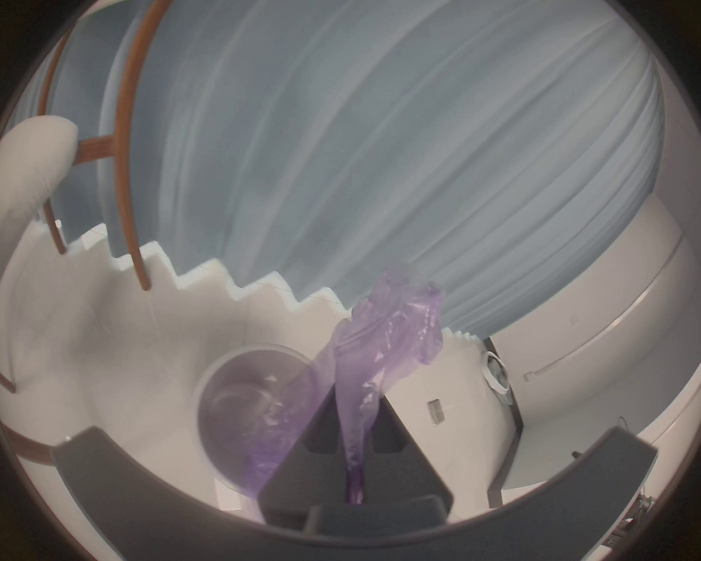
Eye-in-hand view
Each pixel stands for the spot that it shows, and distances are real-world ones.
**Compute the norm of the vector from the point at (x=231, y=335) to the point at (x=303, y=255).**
approx. 11.6 inches

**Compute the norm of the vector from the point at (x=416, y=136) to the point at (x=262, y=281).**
approx. 22.9 inches

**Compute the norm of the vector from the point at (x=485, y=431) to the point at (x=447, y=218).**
approx. 51.5 inches

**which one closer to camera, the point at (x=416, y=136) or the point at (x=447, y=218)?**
the point at (x=416, y=136)

